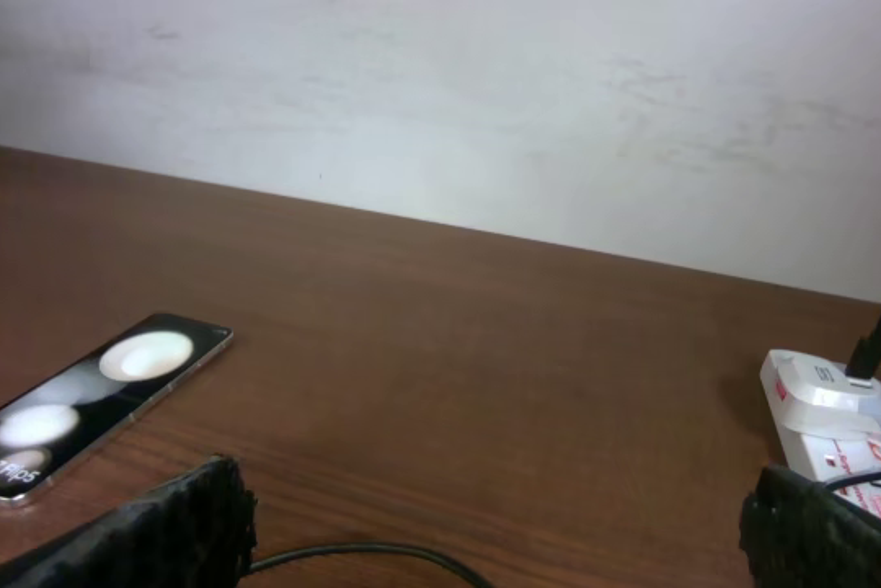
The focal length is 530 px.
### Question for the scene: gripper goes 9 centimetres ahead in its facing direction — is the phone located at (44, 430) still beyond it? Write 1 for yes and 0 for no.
1

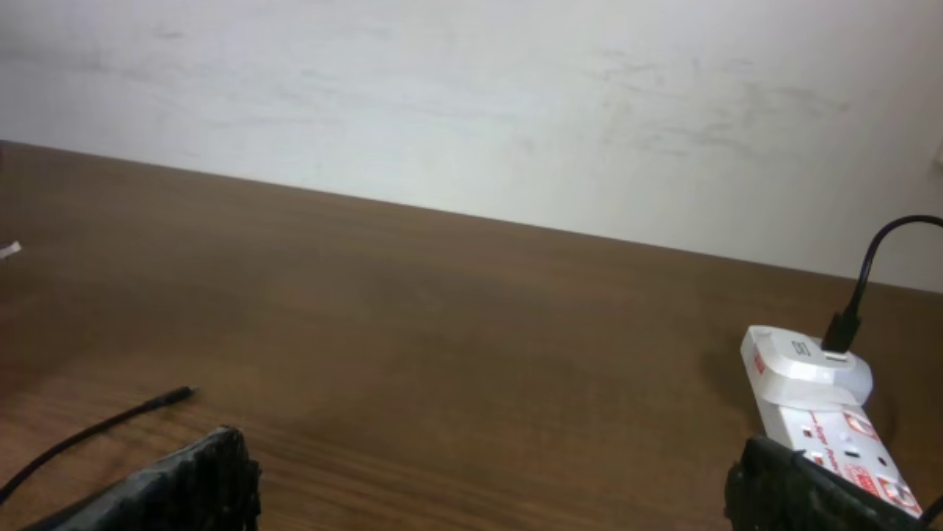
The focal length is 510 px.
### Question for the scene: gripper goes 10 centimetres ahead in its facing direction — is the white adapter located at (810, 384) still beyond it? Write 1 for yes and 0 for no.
1

